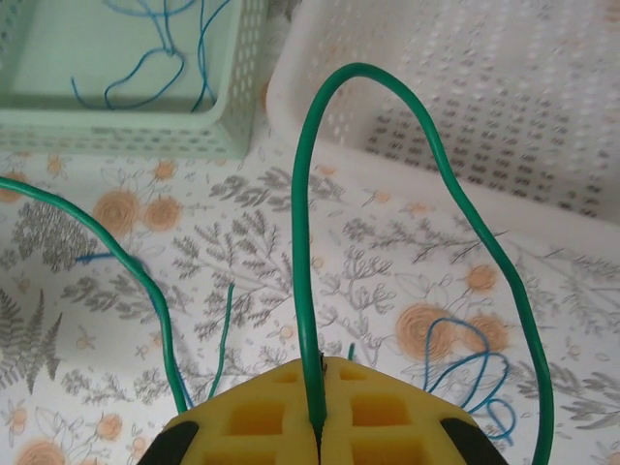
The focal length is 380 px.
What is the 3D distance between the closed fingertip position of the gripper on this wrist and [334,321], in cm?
18.0

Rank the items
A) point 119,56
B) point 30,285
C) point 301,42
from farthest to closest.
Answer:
point 119,56
point 30,285
point 301,42

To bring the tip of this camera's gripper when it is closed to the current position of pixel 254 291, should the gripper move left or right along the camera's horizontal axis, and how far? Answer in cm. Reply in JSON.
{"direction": "left", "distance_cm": 4.5}

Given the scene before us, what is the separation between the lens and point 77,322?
0.292 meters

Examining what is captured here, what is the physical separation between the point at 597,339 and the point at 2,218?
47.0 centimetres

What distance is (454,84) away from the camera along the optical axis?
299mm

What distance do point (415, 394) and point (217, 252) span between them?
9.52 inches

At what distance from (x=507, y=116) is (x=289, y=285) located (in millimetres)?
210

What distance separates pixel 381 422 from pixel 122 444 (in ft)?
0.888

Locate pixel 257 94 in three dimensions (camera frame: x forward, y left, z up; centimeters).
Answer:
(32.2, 4.7, 11.7)

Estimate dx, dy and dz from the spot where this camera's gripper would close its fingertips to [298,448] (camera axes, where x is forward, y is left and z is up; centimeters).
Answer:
(-3.7, 0.3, 0.3)

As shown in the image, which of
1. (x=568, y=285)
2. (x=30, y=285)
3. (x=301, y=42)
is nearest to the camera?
(x=301, y=42)

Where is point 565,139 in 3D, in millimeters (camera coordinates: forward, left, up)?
(279, -188, 70)

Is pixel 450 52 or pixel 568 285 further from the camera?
pixel 450 52

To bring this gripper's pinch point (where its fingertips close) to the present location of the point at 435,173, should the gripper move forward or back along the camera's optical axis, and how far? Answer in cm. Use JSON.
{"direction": "forward", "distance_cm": 8.7}

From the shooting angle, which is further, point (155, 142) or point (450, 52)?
point (450, 52)

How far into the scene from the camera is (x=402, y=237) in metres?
0.280

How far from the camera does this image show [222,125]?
244 mm

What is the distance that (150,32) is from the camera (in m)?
0.349

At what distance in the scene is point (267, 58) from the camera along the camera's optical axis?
332 mm

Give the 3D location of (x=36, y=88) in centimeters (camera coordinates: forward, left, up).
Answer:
(34.8, 25.8, 13.4)

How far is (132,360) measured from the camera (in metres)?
0.280

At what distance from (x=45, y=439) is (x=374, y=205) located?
0.976 feet

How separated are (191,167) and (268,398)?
27.3cm

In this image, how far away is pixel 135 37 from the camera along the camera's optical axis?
350mm

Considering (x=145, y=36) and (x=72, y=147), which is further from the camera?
(x=145, y=36)

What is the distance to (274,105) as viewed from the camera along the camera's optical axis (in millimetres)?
197
